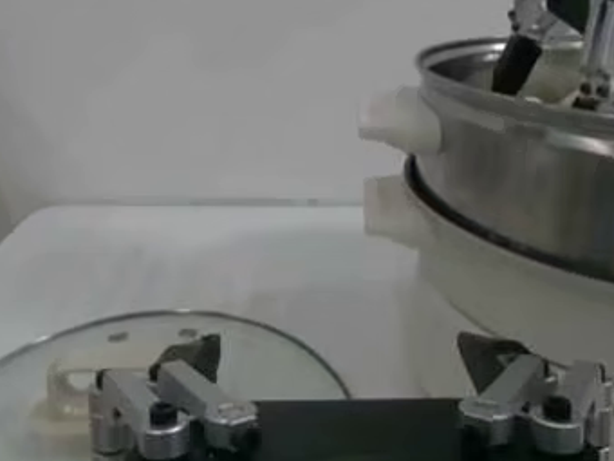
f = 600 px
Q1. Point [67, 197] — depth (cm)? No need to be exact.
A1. roughly 73 centimetres

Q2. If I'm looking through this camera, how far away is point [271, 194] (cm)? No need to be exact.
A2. roughly 72 centimetres

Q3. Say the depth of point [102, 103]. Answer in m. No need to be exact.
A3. roughly 0.68 metres

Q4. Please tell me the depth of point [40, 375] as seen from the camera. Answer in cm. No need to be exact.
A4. roughly 43 centimetres

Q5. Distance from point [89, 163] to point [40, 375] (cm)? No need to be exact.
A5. roughly 34 centimetres

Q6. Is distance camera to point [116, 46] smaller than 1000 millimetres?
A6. yes

